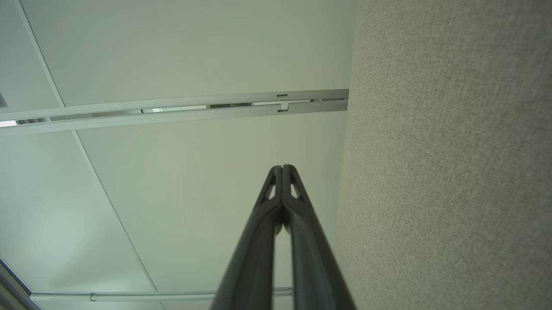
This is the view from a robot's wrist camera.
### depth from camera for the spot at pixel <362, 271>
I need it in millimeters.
305 millimeters

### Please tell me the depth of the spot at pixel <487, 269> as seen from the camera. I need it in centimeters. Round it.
12 centimeters

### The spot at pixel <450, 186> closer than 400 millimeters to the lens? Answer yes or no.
yes

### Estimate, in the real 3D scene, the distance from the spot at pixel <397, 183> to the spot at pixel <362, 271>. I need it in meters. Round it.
0.18 meters

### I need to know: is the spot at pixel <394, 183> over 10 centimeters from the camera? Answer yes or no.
yes

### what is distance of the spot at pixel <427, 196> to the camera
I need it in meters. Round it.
0.17 meters

